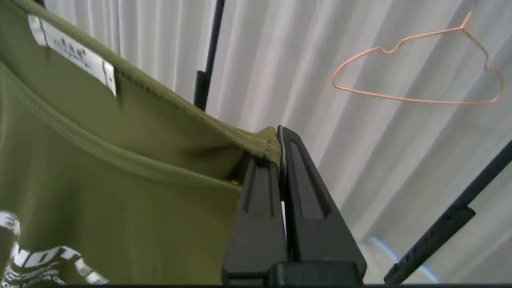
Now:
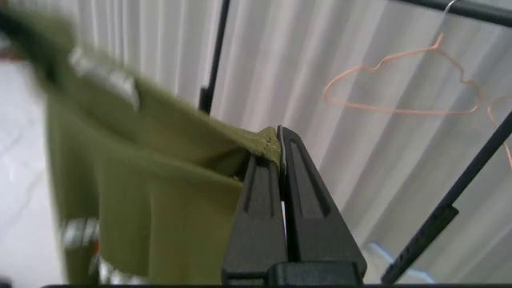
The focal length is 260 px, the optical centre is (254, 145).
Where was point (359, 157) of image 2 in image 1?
[364, 148]
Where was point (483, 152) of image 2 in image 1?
[510, 148]
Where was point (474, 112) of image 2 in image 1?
[490, 103]
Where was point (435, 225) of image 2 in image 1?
[448, 226]
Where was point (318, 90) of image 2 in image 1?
[323, 76]
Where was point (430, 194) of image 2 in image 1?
[437, 188]
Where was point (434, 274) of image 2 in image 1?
[436, 270]
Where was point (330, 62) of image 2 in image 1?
[337, 46]
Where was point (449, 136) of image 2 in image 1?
[461, 128]
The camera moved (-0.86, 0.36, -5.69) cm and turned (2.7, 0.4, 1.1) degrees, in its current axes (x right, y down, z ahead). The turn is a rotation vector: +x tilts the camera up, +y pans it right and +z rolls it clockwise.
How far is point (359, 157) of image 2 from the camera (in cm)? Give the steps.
In image 1: (364, 148)
Lens distortion: small
Corrected for the turn = (364, 148) rotated by (-2.7, -0.4, -1.1) degrees = (362, 158)
Shift in x = 362 - 359 = 3 px, too small to triangulate
Estimated depth ≈ 125.1 cm
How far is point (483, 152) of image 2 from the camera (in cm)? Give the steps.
In image 1: (510, 148)
Lens distortion: small
Corrected for the turn = (510, 148) rotated by (-2.7, -0.4, -1.1) degrees = (507, 155)
Shift in x = 507 - 483 = 24 px
Pixels from centre = 507 - 254 = 253 px
Depth = (focal length · move right - pixels from centre · move ahead) / shift = (260 · (-0.86) - 253 · (-5.69)) / 24 = (-223.6 - (-1439.57)) / 24 = 1215.97 / 24 = 50.7 cm
